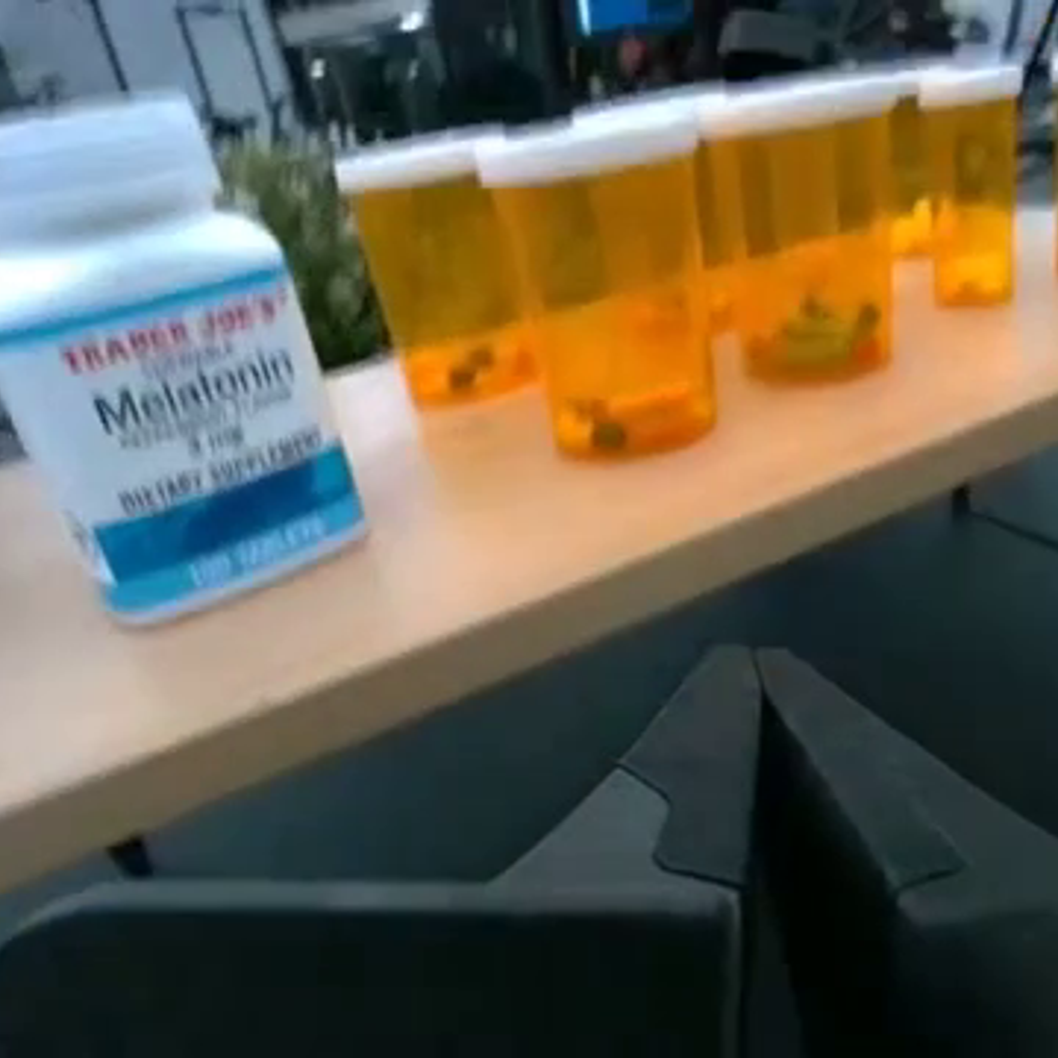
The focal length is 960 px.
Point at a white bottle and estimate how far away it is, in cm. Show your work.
Location: (127, 289)
Opposite edges: (62, 114), (236, 592)
Span in pixels = √((236 - 62)² + (592 - 114)²) = 509 px
Real span ≈ 8.0 cm
Depth = focal length · real span / span in pixels = 960 · 8.0 / 509 = 15.1 cm
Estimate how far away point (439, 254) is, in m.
0.244
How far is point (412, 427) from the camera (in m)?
0.244
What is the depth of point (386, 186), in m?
0.235
